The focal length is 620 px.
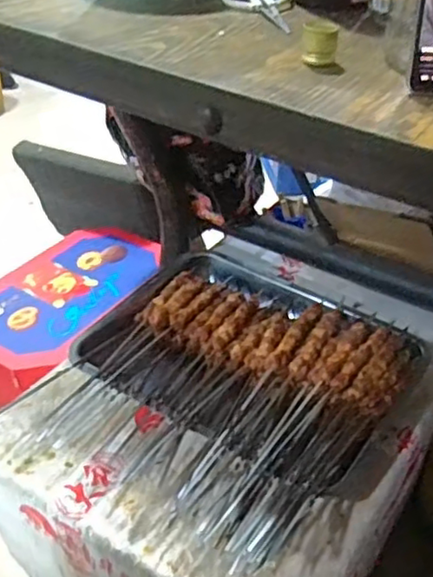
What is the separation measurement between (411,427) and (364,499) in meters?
0.119

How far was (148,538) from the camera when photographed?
0.603 m

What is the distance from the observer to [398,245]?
0.810 meters

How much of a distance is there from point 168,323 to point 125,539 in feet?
0.909

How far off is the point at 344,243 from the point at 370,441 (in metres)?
0.318

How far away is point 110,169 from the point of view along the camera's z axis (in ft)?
3.653

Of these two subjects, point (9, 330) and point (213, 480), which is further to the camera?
point (9, 330)

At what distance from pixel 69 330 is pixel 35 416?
24.2cm

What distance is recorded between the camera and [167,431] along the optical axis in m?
0.694

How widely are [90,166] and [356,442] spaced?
2.317ft

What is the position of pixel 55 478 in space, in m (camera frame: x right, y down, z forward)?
(-0.168, 0.201, 0.660)

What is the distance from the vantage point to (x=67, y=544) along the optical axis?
665 mm

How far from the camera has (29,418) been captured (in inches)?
28.46

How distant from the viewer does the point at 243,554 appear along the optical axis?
0.529m

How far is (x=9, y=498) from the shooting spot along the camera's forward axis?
700 mm

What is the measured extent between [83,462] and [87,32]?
42.3 cm

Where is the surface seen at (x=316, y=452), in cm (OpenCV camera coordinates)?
(10.3, 16.9, 62.1)

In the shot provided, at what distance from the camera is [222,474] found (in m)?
0.608

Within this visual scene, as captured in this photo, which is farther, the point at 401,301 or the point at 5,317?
the point at 5,317

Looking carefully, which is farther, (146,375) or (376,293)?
(376,293)

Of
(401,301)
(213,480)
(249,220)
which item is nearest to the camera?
(213,480)

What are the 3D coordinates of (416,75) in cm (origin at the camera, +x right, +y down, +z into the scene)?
(15.5, -16.3, 48.1)

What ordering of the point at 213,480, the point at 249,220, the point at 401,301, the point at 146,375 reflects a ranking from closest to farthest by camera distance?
the point at 213,480 → the point at 146,375 → the point at 401,301 → the point at 249,220
